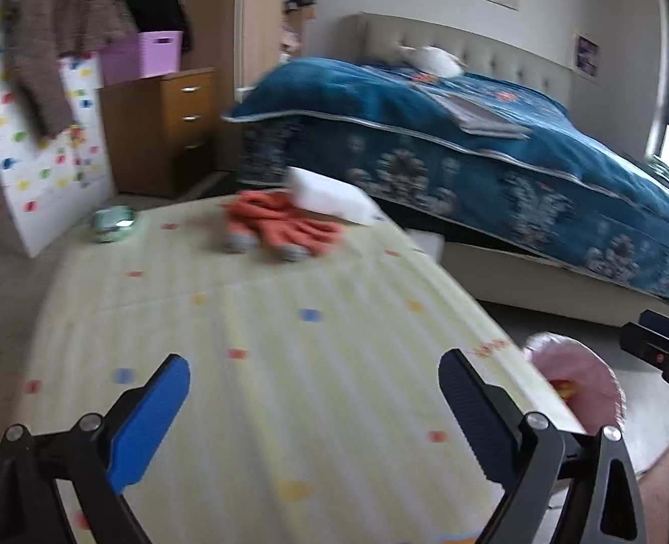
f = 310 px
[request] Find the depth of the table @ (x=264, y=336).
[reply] 24.0 cm
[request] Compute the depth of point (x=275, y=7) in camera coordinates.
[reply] 136.0 cm
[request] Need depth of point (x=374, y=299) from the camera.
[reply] 28.6 cm
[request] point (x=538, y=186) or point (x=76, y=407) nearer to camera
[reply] point (x=76, y=407)
